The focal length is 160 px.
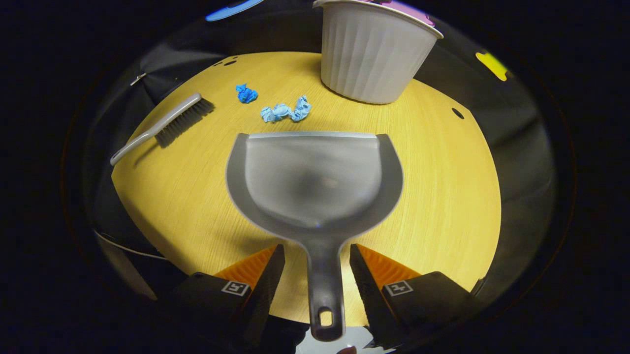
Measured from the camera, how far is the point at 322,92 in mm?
256

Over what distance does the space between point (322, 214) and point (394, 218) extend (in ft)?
0.297

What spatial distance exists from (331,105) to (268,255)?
262mm

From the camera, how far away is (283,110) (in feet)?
0.713

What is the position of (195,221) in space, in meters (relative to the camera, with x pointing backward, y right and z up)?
(-0.162, -0.165, -0.063)

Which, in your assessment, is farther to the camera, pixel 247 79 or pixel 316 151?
pixel 247 79

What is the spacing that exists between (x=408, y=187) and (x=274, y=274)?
196mm

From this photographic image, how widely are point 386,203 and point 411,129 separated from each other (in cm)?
17.5

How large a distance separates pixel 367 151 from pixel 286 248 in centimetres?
17.2

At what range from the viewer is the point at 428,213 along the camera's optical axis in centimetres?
17.3

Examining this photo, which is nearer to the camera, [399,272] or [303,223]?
[399,272]

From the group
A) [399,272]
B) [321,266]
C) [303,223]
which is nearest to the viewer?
[399,272]

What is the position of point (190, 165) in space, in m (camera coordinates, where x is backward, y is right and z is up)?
(-0.193, -0.202, 0.028)

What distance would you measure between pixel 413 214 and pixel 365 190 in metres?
0.078

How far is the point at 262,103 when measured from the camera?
24.2 centimetres

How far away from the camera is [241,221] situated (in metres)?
0.168

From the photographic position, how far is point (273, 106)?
240mm

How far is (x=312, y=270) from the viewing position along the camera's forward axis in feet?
0.374

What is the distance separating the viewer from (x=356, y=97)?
0.769ft

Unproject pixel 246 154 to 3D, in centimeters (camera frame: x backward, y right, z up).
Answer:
(-19.3, -9.3, 4.1)

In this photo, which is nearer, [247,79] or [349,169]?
[349,169]

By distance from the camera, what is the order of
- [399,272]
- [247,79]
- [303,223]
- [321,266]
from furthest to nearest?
[247,79], [303,223], [321,266], [399,272]

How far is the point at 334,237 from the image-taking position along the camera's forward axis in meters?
0.138
